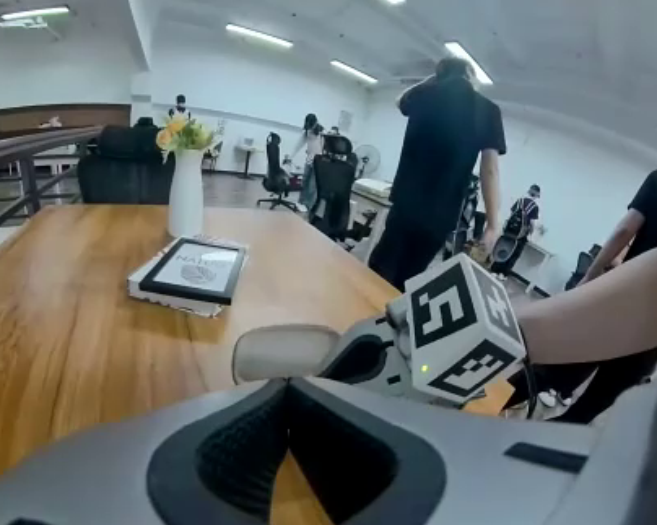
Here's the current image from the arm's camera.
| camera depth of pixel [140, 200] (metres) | 0.875 |
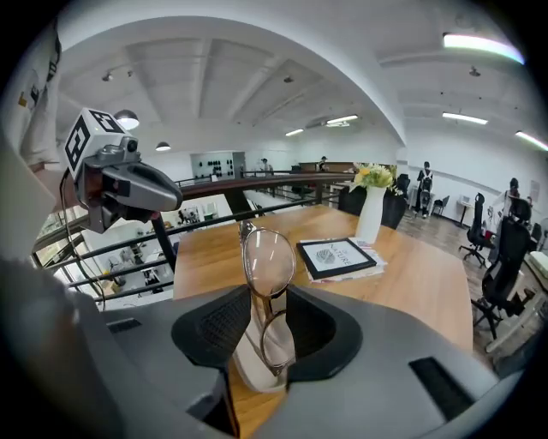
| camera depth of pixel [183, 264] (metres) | 0.382 |
